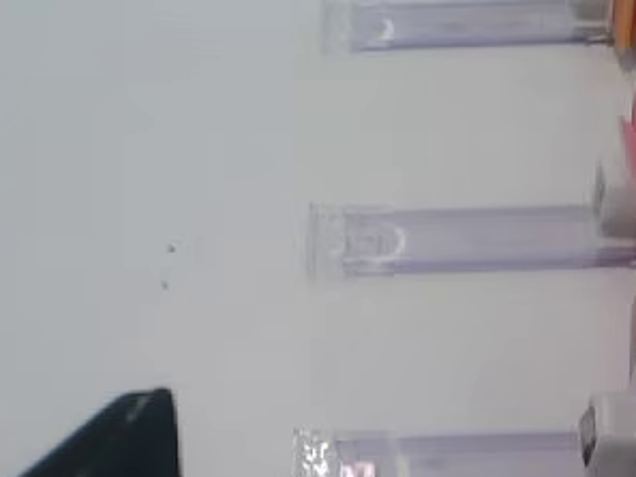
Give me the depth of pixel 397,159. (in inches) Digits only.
19.6
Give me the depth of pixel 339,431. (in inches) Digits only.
16.2
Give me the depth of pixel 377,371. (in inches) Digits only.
16.8
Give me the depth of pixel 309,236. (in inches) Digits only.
18.6
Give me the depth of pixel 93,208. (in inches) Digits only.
19.6
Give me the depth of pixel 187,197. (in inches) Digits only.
19.5
